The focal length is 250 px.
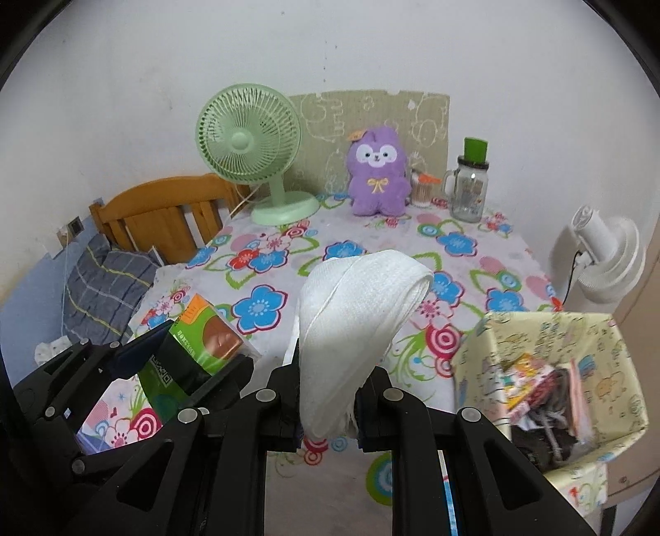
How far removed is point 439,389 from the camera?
0.238m

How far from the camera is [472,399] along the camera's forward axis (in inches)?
6.67

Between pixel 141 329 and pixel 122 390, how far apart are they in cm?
12.0

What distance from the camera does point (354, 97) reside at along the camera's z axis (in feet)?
1.614

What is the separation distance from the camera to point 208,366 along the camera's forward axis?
0.115m

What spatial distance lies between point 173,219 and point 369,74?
79.7 centimetres

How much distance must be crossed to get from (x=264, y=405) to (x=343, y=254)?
383mm

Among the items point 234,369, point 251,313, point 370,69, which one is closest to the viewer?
point 234,369

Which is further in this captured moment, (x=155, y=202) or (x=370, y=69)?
(x=155, y=202)

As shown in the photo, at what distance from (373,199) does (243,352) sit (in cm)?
47.0

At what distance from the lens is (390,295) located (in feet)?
0.243

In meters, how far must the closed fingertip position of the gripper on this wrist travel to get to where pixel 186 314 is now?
0.088

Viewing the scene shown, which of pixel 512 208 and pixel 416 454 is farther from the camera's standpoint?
pixel 512 208

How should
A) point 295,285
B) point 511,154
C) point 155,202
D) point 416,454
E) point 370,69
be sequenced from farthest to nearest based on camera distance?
point 155,202
point 511,154
point 370,69
point 295,285
point 416,454

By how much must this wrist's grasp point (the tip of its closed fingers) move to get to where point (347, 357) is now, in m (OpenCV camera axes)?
(0.005, -0.013, -0.052)

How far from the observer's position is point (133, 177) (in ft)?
2.361

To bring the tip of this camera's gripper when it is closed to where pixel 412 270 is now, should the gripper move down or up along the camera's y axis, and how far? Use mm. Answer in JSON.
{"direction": "up", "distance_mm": 40}

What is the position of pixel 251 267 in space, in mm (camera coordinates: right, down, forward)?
(-137, -28, 443)

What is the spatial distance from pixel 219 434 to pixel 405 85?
26.55 inches

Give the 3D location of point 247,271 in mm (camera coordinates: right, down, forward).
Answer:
(-141, -19, 432)

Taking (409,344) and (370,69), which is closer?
(409,344)

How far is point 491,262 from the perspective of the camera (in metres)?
0.387

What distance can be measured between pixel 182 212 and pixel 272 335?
0.728 metres

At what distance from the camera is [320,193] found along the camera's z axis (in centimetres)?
67.9

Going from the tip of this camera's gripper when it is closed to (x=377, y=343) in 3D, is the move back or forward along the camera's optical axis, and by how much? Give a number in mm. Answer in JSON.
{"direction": "back", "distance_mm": 54}

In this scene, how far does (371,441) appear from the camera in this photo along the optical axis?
0.214 ft

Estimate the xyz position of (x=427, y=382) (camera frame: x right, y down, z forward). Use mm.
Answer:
(108, 108, 247)
